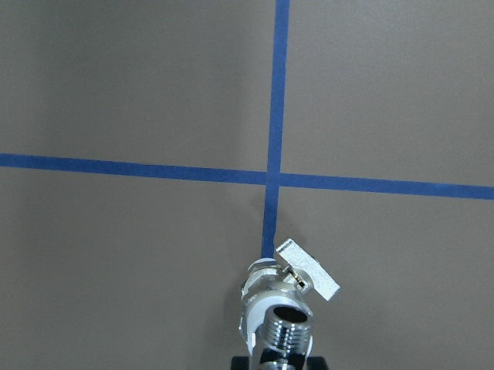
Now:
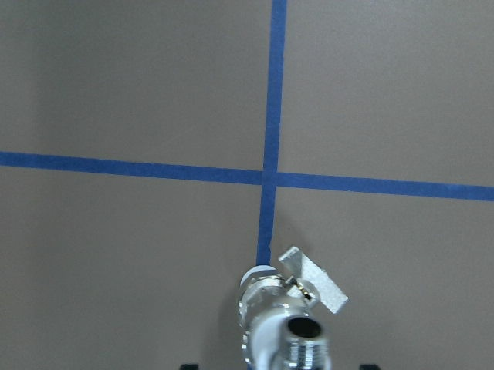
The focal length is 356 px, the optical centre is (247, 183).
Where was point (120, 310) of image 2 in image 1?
[134, 300]
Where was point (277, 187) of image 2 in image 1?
[280, 187]
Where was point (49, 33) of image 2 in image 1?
[69, 45]
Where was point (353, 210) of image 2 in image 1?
[350, 207]
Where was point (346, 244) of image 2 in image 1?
[343, 239]
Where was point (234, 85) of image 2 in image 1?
[240, 93]
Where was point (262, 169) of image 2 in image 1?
[266, 170]
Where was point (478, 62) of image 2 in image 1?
[463, 72]
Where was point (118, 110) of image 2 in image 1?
[133, 116]
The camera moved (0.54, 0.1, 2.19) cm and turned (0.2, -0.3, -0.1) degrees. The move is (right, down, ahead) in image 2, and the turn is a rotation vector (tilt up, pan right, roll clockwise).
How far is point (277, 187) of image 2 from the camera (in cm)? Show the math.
In image 1: (280, 187)
Lens distortion: small
Corrected for the turn = (280, 187) rotated by (-0.2, 0.3, 0.1) degrees = (282, 188)
Shift in x = 282 - 277 = 5 px, too small to triangulate
Depth ≈ 24.7 cm
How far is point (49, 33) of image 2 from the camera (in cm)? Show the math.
In image 1: (69, 45)
Lens distortion: small
Corrected for the turn = (69, 45) rotated by (-0.2, 0.3, 0.1) degrees = (72, 46)
Shift in x = 72 - 49 = 23 px
Pixels from centre = 72 - 247 = -175 px
Depth = (focal length × move right - pixels from centre × move ahead) / shift = (356 × 0.54 - (-175) × 2.19) / 23 = (192.24 - (-383.25)) / 23 = 575.49 / 23 = 25.0 cm
